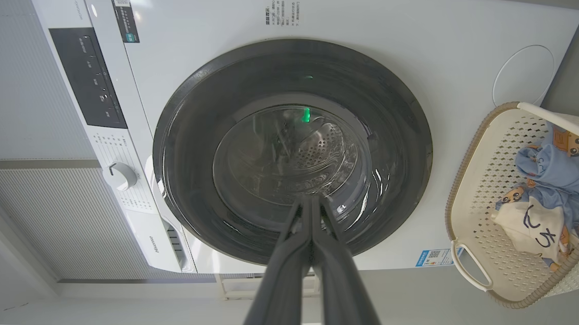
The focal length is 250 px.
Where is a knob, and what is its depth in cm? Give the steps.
Pixel: (118, 174)
Edges: (110, 164), (129, 188)
Size in the image = √((129 - 110)² + (188 - 164)²) = 31 px
Real size ≈ 5.1 cm
Distance = focal length · real size / size in the image = 250 · 5.1 / 31 = 41.1 cm
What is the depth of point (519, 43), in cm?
36.1
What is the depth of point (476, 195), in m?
0.48
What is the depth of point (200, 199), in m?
0.45
